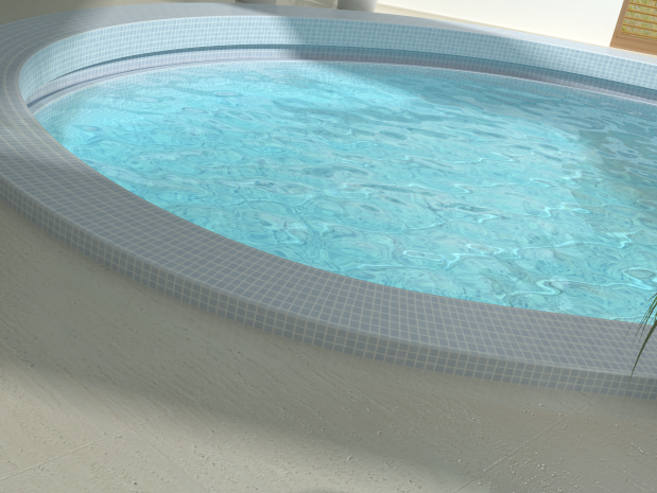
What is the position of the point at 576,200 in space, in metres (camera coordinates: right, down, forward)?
(1.40, -0.26, 5.31)

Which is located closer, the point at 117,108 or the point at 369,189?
the point at 369,189

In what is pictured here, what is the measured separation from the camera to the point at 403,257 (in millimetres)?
4128

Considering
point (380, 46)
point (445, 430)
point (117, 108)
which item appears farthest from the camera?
point (380, 46)

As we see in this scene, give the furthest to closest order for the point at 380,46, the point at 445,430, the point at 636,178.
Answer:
the point at 380,46
the point at 636,178
the point at 445,430

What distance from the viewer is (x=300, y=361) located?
2670 millimetres

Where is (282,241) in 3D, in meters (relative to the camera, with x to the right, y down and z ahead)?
(-0.20, -0.02, 4.03)

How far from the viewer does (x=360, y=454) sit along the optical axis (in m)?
2.32

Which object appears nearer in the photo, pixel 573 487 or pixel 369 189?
pixel 573 487

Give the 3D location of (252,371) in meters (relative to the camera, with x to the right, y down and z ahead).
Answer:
(-0.21, 0.34, 2.57)

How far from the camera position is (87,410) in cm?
227

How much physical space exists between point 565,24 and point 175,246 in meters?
6.57

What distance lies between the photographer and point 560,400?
2.75 metres

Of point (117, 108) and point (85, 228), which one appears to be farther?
point (117, 108)

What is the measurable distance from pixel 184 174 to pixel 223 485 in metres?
2.60

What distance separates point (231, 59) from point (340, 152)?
1786 millimetres

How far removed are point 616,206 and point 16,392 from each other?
395 centimetres

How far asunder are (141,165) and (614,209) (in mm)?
2632

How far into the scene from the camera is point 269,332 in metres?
2.78

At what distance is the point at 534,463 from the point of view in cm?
243

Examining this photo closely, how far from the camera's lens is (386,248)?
13.7ft

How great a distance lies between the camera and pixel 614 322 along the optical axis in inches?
123

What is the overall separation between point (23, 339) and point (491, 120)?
4.67m
